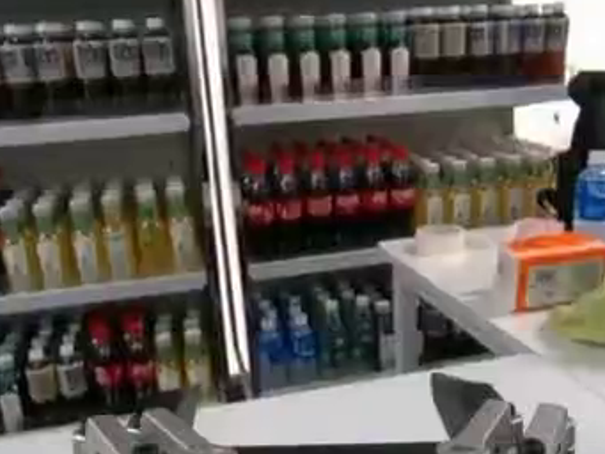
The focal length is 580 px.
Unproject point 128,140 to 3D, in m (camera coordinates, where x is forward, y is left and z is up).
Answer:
(1.576, 0.468, 0.229)

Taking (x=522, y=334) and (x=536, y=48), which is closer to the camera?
(x=522, y=334)

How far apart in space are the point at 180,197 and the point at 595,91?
3.082 ft

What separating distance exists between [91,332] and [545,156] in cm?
124.0

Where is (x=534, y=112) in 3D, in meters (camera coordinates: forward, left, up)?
(1.782, -0.706, 0.345)

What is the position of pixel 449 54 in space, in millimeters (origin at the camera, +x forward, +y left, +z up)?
(1439, -358, 419)

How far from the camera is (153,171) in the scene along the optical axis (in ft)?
5.294

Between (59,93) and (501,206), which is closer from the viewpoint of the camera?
(59,93)

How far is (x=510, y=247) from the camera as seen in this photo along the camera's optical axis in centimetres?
86.8

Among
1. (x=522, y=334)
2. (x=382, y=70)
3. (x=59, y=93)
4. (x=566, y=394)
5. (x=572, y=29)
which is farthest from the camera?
(x=572, y=29)

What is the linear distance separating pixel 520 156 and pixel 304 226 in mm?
603

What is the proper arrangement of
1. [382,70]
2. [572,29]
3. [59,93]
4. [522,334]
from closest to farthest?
1. [522,334]
2. [59,93]
3. [382,70]
4. [572,29]

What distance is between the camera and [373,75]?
4.603ft

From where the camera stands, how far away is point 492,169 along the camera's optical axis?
1.506m

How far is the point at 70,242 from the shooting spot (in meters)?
1.294

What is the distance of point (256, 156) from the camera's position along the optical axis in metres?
1.439

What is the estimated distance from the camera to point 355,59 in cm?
139.6

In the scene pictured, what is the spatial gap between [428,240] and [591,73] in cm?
54.9

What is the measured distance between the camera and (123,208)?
1323mm

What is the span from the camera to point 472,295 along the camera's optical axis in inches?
36.81

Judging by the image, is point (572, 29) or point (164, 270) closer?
point (164, 270)

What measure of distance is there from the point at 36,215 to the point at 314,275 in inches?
28.32

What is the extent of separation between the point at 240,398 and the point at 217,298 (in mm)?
262
